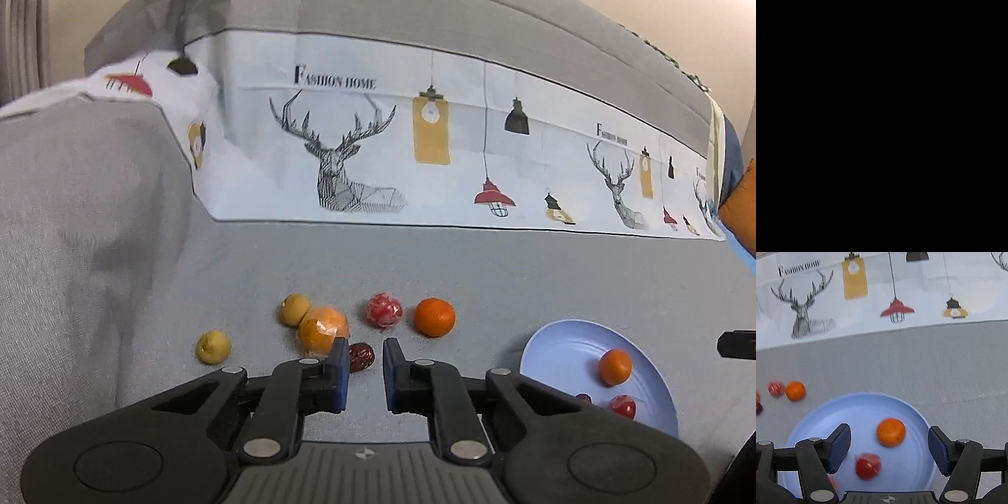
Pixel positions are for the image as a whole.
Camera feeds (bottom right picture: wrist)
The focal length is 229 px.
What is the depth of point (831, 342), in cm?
50.1
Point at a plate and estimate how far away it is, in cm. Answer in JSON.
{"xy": [819, 425], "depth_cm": 32.3}
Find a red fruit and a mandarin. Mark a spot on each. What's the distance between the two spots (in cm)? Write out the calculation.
Red fruit: pixel (867, 465), depth ≈ 25.3 cm
Mandarin: pixel (890, 432), depth ≈ 28.0 cm
Difference in the image plane ≈ 4.4 cm
Depth difference = 28.0 − 25.3 = 2.7 cm
Distance = √(difference in the image plane² + depth difference²) = √(4.4² + 2.7²) = 5.2 cm
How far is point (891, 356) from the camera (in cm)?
43.4
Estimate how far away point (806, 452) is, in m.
0.086
